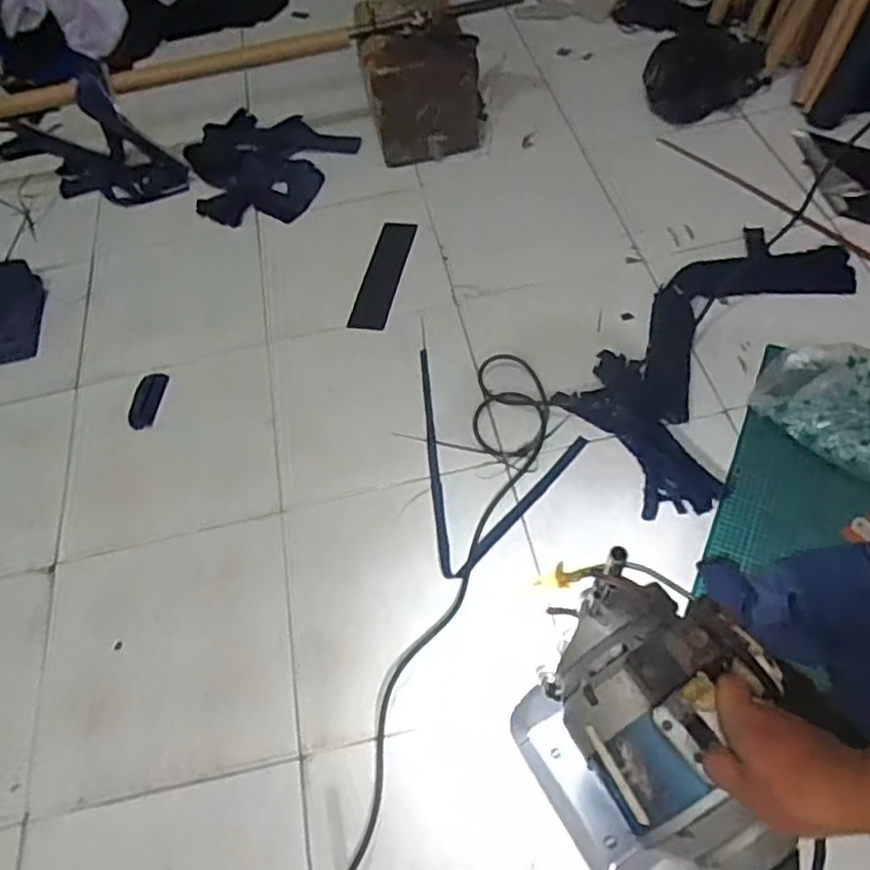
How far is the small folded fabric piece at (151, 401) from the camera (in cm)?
132.6
